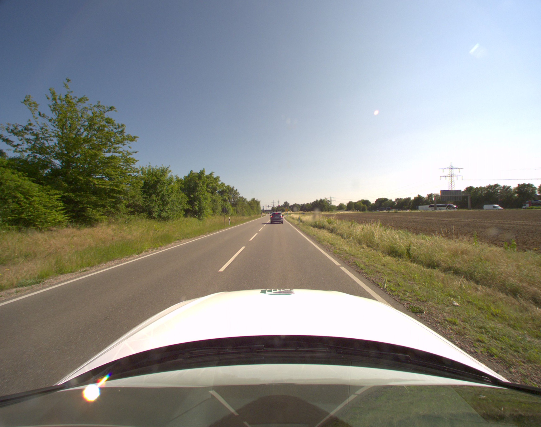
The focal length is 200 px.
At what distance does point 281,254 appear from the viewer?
740cm

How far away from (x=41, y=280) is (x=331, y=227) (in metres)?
15.6

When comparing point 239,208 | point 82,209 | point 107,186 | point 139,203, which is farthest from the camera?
point 239,208

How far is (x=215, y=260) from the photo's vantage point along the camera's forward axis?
6537mm

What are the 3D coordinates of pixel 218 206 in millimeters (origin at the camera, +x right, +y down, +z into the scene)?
(-8738, -917, 31665)

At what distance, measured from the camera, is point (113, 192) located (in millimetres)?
12240

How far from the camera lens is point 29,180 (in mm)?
8277

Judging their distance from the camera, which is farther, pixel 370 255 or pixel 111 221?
pixel 111 221

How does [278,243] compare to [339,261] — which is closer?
[339,261]

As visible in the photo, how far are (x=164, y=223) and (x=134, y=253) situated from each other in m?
9.18

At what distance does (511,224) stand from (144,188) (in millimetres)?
33113

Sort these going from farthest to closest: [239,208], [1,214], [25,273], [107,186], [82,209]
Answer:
[239,208]
[107,186]
[82,209]
[1,214]
[25,273]

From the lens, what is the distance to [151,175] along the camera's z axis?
1737 cm

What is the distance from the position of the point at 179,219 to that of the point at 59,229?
29.3 feet

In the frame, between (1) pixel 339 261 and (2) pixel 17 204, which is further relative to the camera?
(2) pixel 17 204

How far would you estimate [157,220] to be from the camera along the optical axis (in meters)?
16.1

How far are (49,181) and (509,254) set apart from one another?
1719 cm

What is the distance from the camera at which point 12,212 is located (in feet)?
25.0

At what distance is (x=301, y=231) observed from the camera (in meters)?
16.1

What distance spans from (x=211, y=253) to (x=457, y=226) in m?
21.0

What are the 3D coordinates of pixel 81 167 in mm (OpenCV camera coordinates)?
(-10249, -2342, 10749)

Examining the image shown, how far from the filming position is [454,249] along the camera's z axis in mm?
6290

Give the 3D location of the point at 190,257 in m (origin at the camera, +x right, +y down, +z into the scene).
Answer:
(-2.96, 1.57, 7.18)
